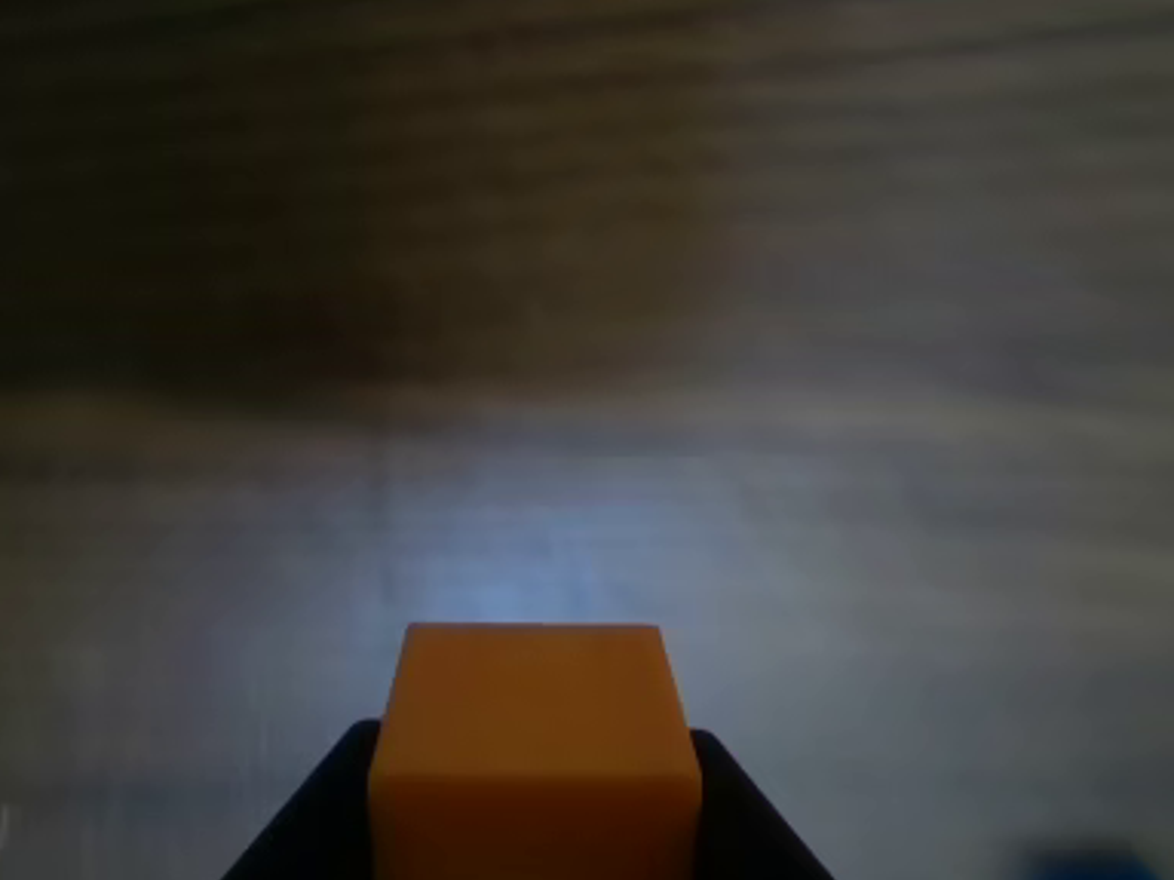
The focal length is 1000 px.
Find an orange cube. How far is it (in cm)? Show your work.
Position in the image: (531, 789)
Endpoints: (369, 798), (700, 798)
Size in the image = 700 - 369 = 331 px
Actual size ≈ 2.6 cm
Depth = focal length × actual size / size in the image = 1000 × 2.6 / 331 = 7.9 cm
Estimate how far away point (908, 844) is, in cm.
19.4
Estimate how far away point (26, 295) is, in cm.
16.3
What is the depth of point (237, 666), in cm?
17.9
